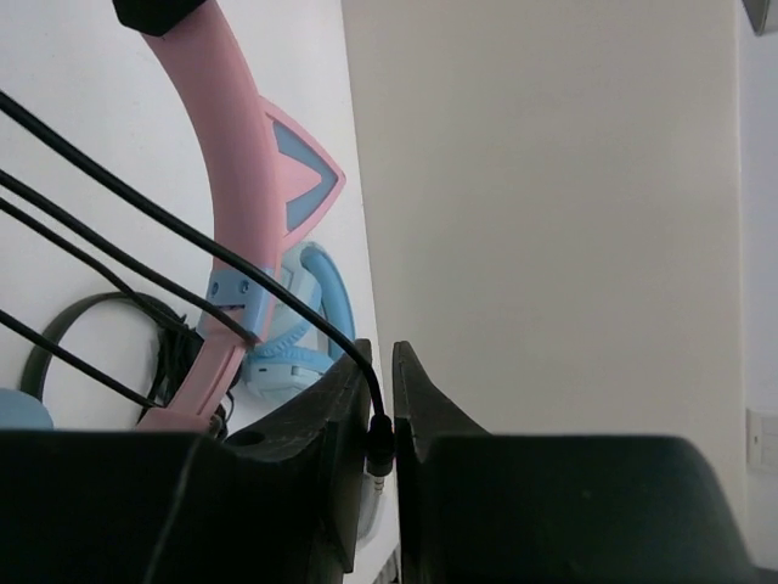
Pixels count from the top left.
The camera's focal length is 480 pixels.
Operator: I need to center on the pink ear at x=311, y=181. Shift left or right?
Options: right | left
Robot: left
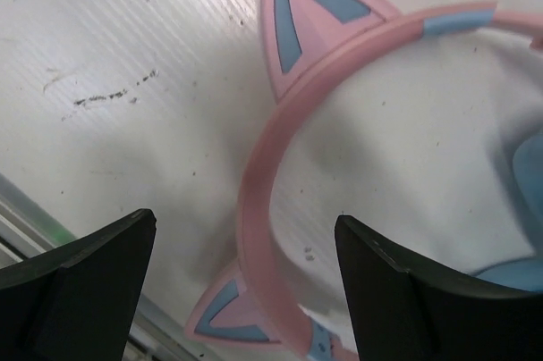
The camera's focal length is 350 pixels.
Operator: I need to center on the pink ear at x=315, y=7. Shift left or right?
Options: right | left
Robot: right
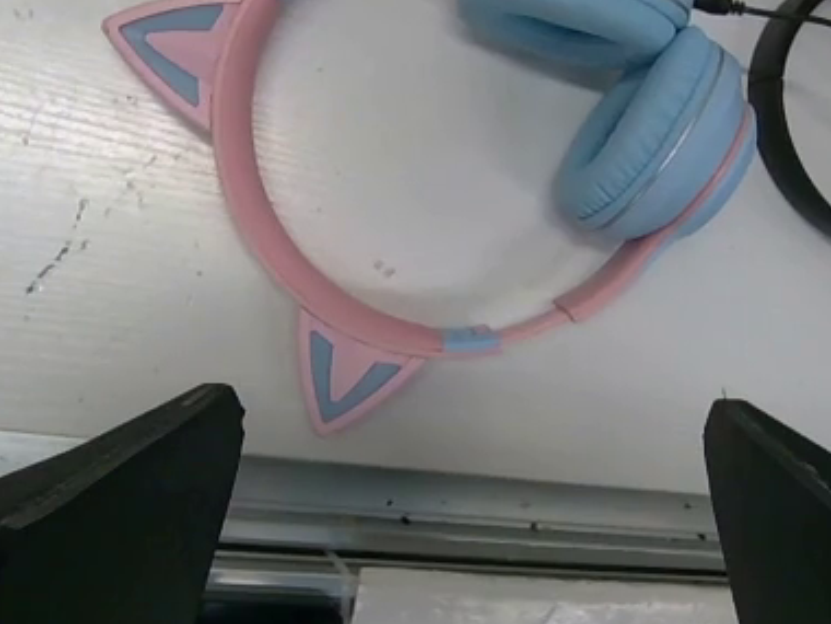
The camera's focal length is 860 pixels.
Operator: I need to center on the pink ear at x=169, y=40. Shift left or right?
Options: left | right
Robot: left
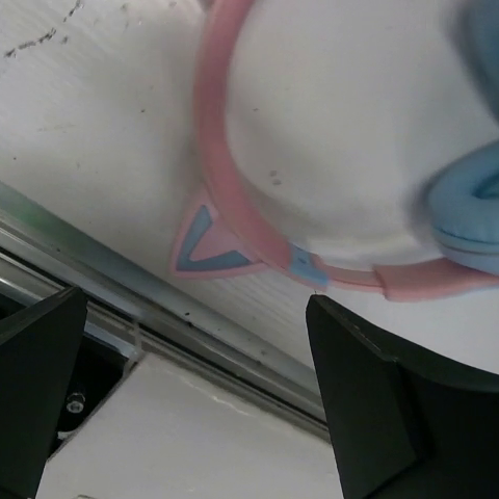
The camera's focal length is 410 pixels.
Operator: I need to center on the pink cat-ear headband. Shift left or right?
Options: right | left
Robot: right
